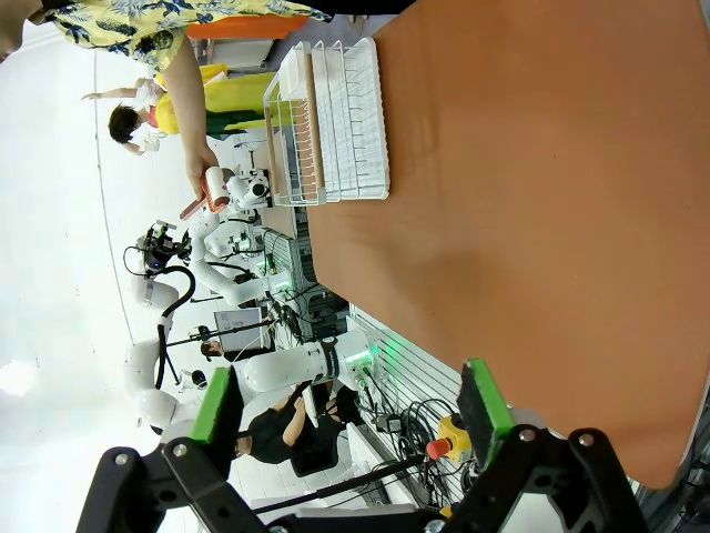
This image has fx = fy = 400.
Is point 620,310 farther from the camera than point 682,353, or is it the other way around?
point 620,310
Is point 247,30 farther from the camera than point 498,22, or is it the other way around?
point 247,30
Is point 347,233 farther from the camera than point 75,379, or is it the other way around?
point 75,379
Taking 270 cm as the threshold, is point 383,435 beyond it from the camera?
No
